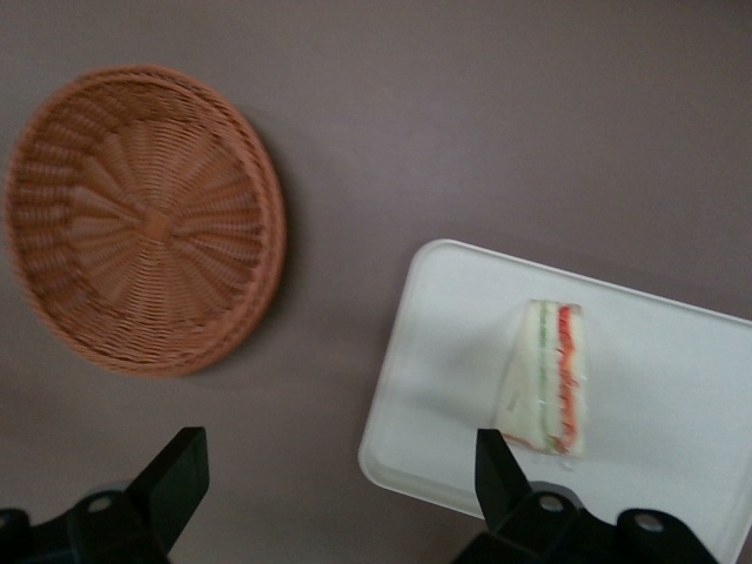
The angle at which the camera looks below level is 80°.
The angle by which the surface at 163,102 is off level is 61°.
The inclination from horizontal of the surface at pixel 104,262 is 1°.
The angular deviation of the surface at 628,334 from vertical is 90°.
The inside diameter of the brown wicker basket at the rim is 27.2 cm.
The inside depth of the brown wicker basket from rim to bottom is 4.4 cm.
